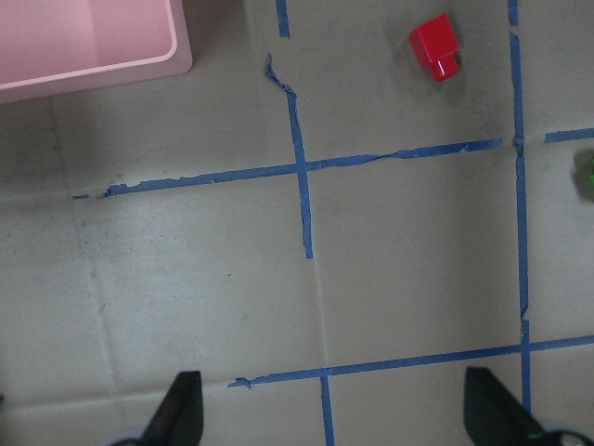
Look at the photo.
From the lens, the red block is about 42.1 cm away.
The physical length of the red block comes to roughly 5.7 cm.
